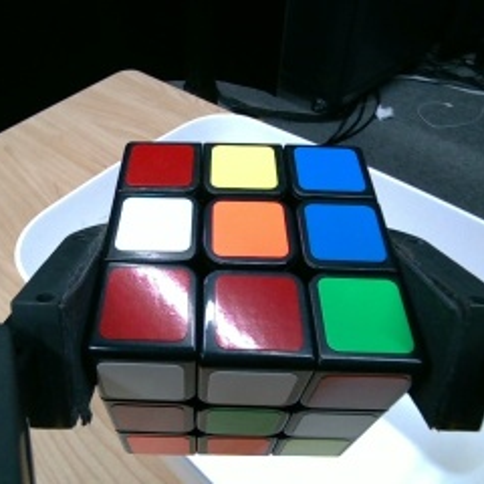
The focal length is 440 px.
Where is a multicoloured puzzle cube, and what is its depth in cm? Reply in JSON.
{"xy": [255, 351], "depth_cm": 7.4}
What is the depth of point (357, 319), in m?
0.078
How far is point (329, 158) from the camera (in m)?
0.105
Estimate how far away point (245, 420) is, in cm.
9.2
